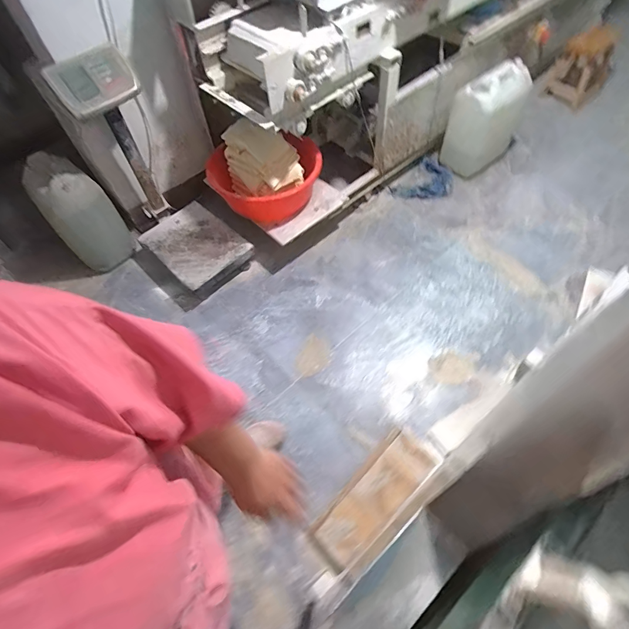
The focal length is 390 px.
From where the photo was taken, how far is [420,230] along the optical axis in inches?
75.88

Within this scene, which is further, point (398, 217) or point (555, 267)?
point (398, 217)

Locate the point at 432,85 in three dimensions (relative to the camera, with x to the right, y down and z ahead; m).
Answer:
(0.530, -1.033, 1.775)

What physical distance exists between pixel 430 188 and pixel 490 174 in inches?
14.33

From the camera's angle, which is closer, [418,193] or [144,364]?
[144,364]

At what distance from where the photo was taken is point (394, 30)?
1.49m

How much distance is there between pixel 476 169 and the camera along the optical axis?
85.19 inches

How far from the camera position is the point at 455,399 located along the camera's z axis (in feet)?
4.80

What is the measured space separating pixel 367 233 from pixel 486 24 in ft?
4.09

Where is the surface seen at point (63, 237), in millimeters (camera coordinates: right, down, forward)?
(-1081, -330, 1697)

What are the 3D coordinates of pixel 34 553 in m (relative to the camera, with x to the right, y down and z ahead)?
(-0.121, 0.103, 0.170)

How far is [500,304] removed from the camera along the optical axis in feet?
5.46

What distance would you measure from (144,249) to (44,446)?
5.795 feet

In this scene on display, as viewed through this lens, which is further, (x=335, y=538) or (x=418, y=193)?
(x=418, y=193)

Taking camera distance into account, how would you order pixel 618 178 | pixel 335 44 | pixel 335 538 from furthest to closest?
pixel 618 178
pixel 335 44
pixel 335 538

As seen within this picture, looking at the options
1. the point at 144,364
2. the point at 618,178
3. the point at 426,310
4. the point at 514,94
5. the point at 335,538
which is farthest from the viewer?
the point at 618,178

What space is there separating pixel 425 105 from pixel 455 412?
139.7 centimetres

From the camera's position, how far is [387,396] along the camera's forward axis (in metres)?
1.47

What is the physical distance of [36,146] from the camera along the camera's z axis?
1.46 metres

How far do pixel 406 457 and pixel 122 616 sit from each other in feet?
3.96

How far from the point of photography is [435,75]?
1771 millimetres

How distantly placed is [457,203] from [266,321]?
46.91 inches

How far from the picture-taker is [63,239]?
5.594ft
